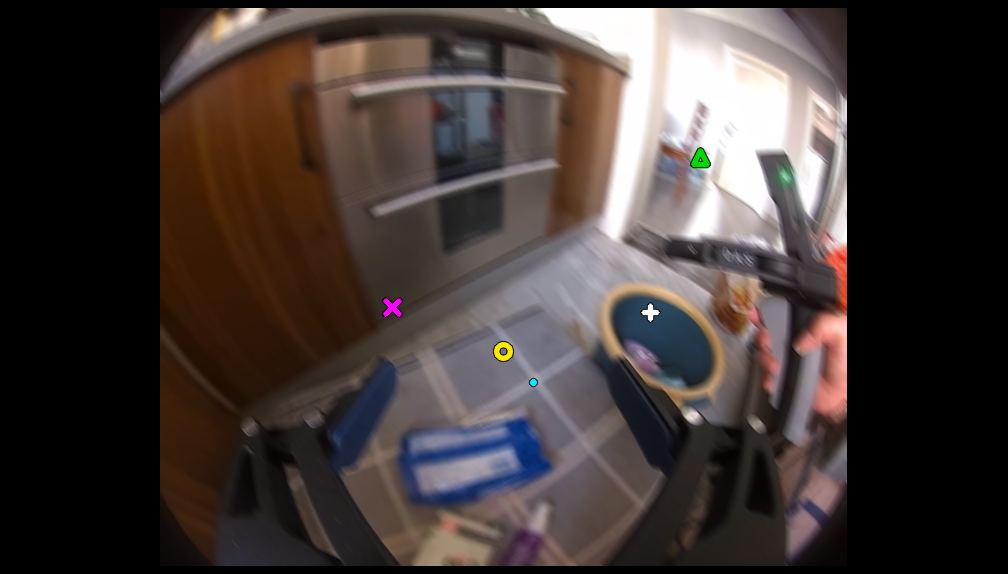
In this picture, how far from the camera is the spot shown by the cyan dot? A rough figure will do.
Looks like 36 cm.
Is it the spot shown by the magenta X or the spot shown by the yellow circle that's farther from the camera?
The spot shown by the magenta X is further away.
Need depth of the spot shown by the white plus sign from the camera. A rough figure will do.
About 49 cm.
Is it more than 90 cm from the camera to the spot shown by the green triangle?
yes
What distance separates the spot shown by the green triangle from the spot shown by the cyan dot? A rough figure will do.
About 335 cm.
